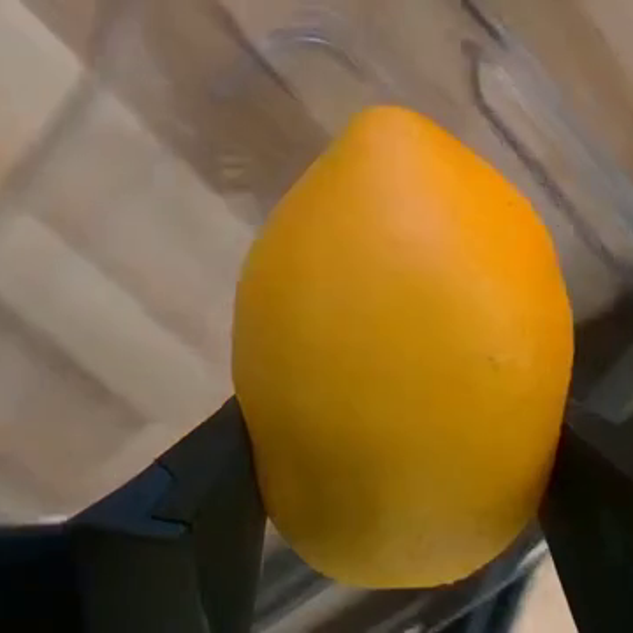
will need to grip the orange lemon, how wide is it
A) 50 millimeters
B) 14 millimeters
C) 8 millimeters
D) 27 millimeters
A
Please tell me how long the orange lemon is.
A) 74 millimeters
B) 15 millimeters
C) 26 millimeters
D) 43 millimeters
A
